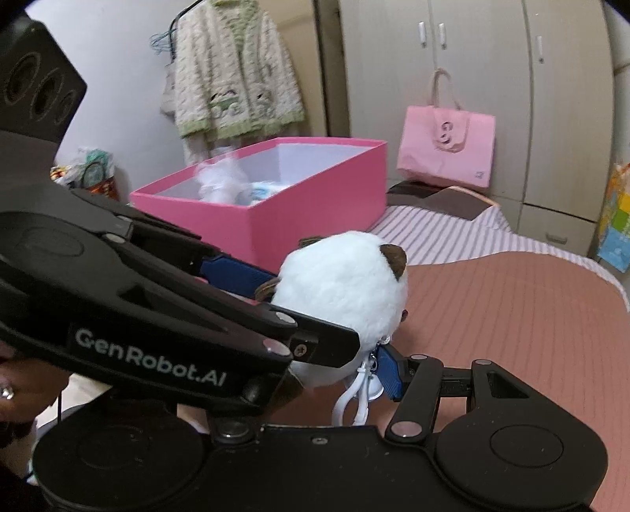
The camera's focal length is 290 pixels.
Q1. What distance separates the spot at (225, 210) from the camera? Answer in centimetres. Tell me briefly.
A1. I'd estimate 19.9 centimeters.

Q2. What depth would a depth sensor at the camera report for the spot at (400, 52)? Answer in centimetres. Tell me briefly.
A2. The depth is 80.0 centimeters.

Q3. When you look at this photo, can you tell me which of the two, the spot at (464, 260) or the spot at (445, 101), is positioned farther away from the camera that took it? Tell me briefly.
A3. I think the spot at (445, 101).

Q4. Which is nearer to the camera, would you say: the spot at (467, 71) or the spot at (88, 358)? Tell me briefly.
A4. The closer one is the spot at (88, 358).

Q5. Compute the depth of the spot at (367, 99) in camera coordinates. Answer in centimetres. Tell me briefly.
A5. Around 97.0 centimeters.

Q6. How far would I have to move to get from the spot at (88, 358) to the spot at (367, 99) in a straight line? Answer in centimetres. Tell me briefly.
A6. ~118.8 centimeters

